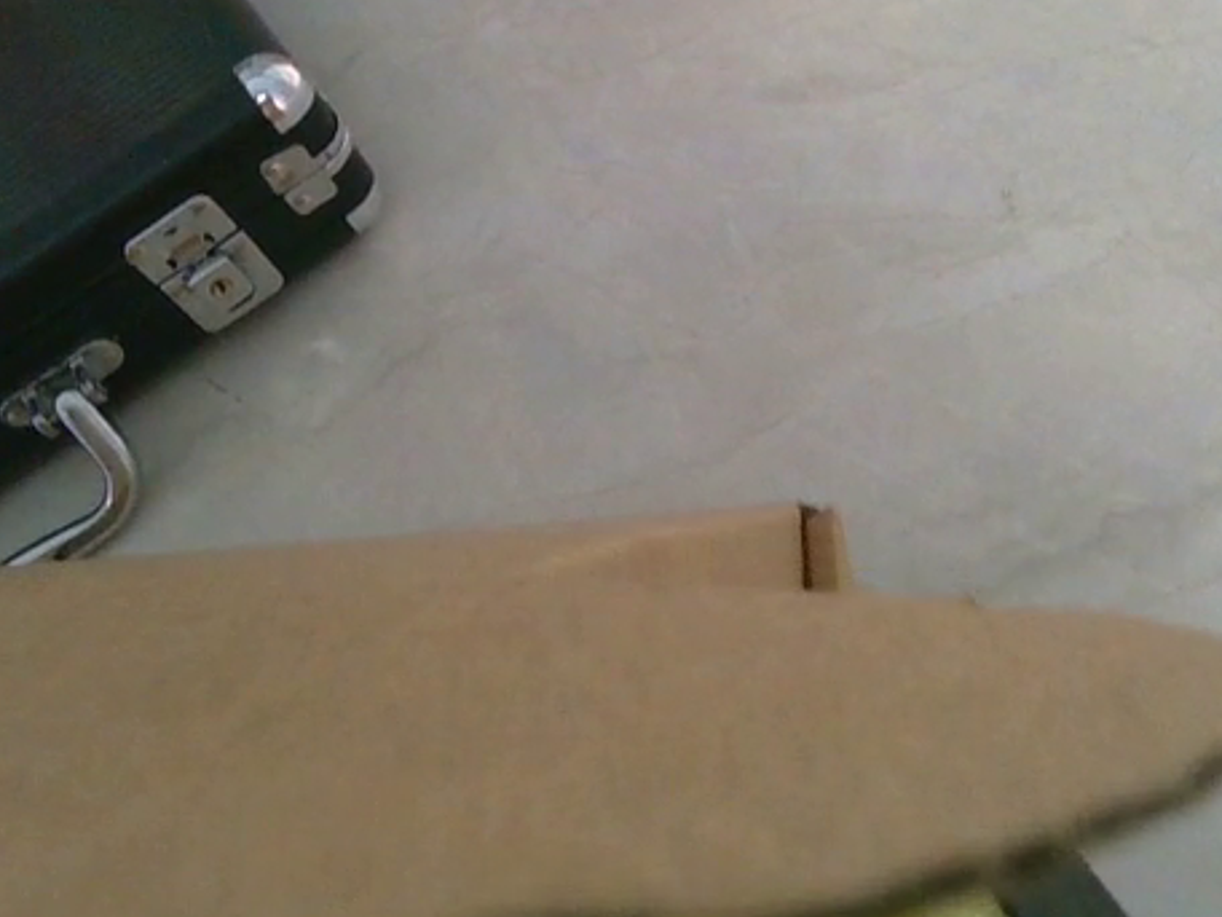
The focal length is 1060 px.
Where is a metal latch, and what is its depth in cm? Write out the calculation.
Location: (194, 253)
Edge pixels: (170, 296), (240, 230)
Apparent span = sqrt((240 - 170)^2 + (296 - 230)^2) = 96 px
Physical span: about 2.7 cm
Distance = focal length * physical span / apparent span = 1060 * 2.7 / 96 = 29.8 cm
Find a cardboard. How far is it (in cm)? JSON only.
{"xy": [534, 741], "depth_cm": 7.5}
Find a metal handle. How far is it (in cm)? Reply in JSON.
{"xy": [92, 529], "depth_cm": 28.2}
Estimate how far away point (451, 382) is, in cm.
28.4
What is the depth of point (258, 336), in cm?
31.5
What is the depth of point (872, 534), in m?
0.226
